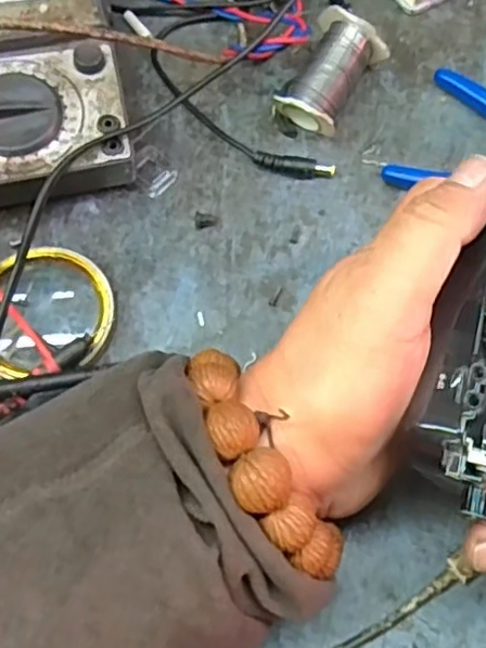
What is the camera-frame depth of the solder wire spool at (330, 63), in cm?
38.8
